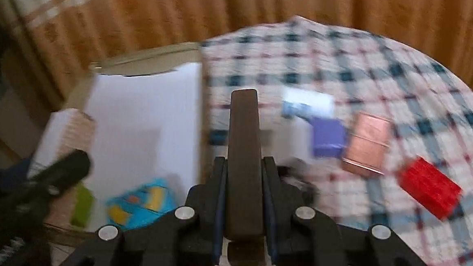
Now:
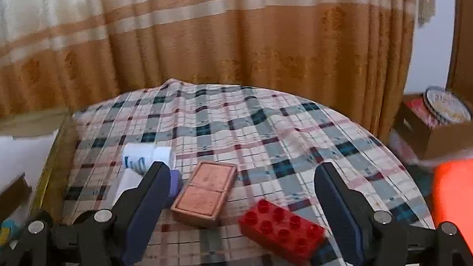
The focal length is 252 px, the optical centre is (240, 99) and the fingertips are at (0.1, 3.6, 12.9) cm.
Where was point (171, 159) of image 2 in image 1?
[331, 106]
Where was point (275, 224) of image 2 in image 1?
[429, 180]
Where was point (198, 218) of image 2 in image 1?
[366, 169]
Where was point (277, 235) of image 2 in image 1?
[432, 190]
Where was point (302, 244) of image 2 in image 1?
[447, 200]
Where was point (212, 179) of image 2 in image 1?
[374, 132]
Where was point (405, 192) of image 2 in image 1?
out of view
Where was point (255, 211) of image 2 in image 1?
[414, 166]
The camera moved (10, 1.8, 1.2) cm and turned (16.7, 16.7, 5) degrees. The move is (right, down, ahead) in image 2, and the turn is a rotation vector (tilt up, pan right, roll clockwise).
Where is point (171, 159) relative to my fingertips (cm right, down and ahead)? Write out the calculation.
In image 1: (331, 106)
Lens distortion: too large to triangulate
Estimated depth ≈ 26.2 cm
Right of the camera ≈ -7.6 cm
Down from the camera ≈ 6.6 cm
Offset = (right, down, depth) - fingertips = (-7.6, 6.6, 26.2) - (0.1, 3.6, 12.9) = (-7.7, 3.0, 13.3) cm
Would the fingertips close on that exact spot? no
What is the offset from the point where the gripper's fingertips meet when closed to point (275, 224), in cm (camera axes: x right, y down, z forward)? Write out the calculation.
In image 1: (429, 180)
Lens distortion: too large to triangulate
Estimated depth ≈ 17.5 cm
Right of the camera ≈ 2.7 cm
Down from the camera ≈ 9.6 cm
Offset = (right, down, depth) - fingertips = (2.7, 9.6, 17.5) - (0.1, 3.6, 12.9) = (2.6, 6.0, 4.6) cm
Would the fingertips close on that exact spot? no
